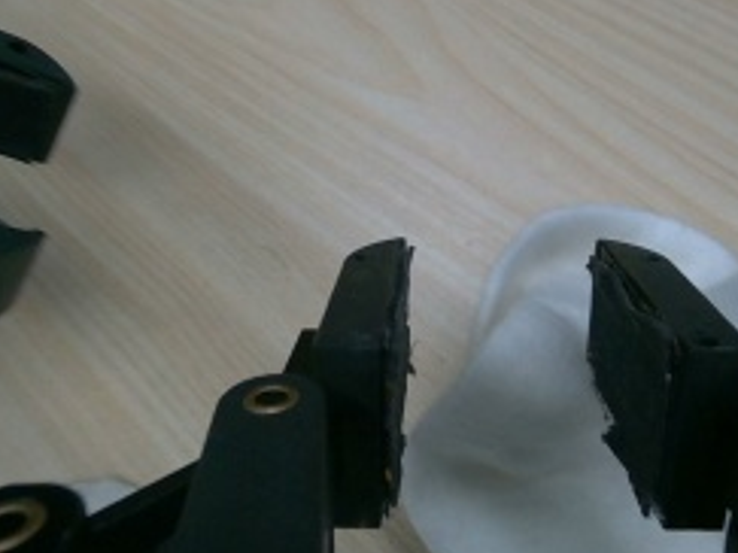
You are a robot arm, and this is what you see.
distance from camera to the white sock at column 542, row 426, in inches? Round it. 4 in.
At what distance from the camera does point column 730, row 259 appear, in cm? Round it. 14 cm.
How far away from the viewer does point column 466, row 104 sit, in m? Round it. 0.17 m.
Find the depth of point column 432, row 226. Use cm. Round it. 16 cm.
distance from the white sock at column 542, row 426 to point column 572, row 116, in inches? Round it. 4 in.
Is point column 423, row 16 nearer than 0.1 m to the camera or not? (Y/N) N.
